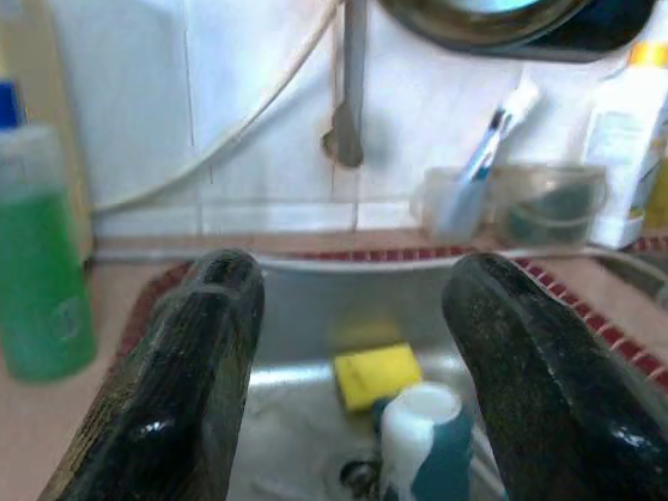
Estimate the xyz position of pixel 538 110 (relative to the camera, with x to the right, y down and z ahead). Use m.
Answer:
(0.250, -0.172, 0.589)

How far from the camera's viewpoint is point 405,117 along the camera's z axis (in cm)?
55.9

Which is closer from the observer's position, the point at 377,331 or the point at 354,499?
the point at 354,499

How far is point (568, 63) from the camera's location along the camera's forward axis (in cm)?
57.5

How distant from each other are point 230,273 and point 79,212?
1.403ft

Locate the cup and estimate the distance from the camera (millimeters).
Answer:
[424,450], 395 millimeters

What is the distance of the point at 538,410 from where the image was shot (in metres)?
0.070

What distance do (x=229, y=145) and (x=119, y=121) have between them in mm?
117

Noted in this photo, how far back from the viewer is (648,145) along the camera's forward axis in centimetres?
52.6

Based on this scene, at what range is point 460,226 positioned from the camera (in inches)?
22.09

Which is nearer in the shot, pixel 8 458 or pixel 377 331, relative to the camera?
pixel 8 458

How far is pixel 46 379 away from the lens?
1.044 ft

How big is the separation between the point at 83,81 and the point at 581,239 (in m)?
0.560

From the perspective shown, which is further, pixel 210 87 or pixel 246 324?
pixel 210 87

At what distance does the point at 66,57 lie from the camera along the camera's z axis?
463mm

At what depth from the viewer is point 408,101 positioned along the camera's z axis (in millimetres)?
552

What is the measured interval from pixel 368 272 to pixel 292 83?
0.221m

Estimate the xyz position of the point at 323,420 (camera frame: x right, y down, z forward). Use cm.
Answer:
(-1.1, 18.0, 50.9)
